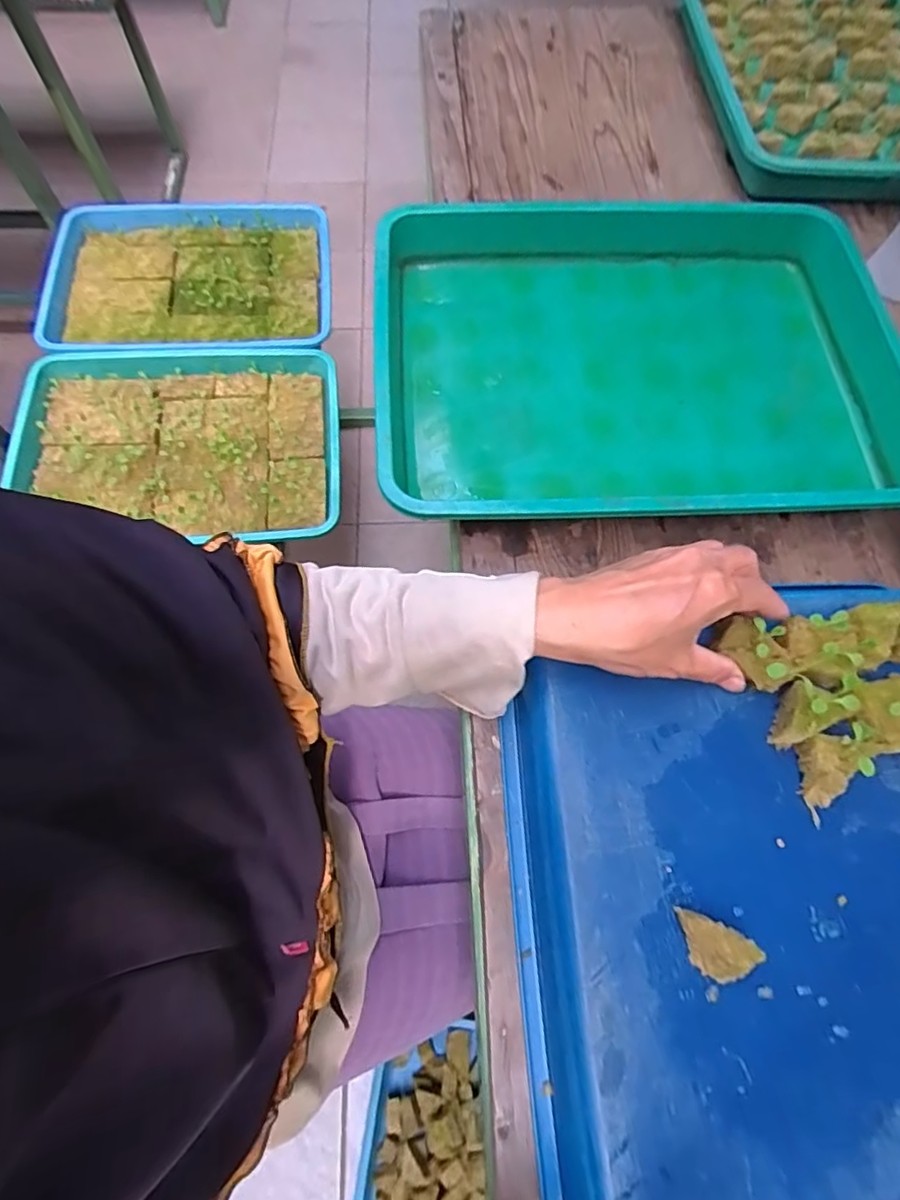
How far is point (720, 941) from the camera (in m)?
0.267
